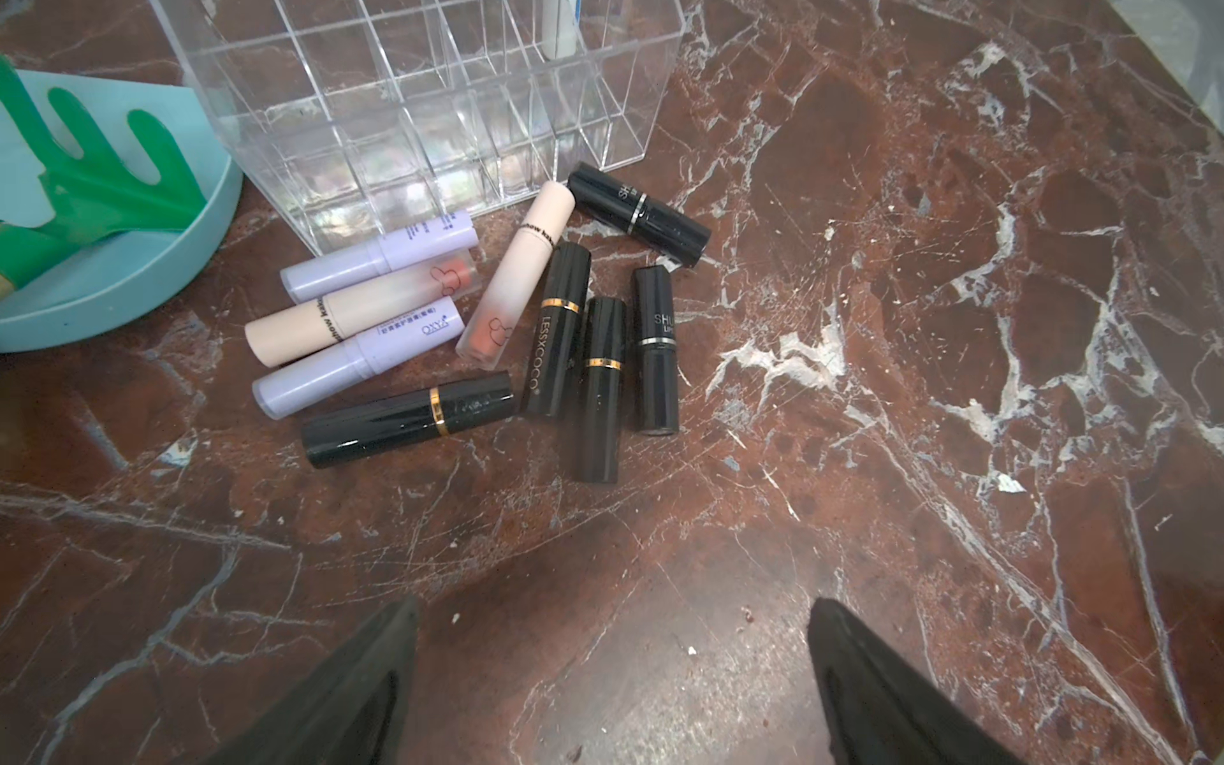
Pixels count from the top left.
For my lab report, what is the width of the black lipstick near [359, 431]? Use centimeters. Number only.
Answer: 1.9
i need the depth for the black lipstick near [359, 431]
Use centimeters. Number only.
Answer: 16.5
